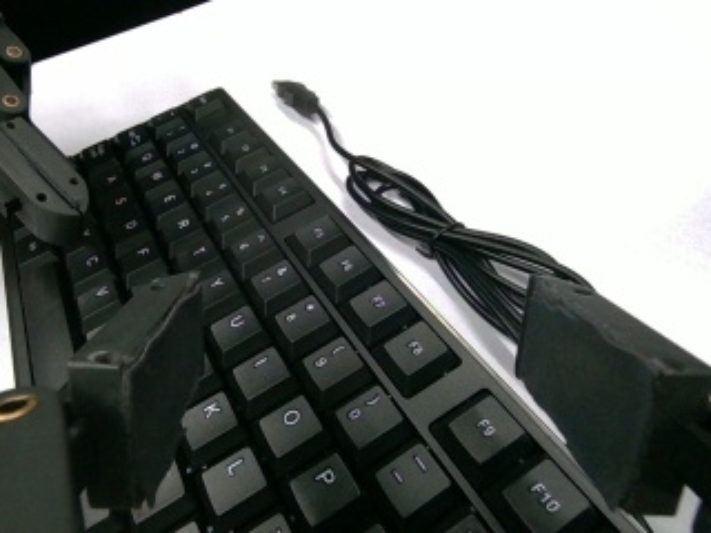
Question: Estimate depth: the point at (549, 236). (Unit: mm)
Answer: 188 millimeters

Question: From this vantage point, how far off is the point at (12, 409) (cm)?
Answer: 5.8 centimeters

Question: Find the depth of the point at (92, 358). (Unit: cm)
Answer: 6.1 centimeters

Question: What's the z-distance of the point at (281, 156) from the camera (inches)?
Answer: 8.2 inches

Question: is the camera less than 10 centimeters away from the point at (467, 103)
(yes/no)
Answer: no

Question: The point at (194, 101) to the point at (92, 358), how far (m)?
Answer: 0.217 meters

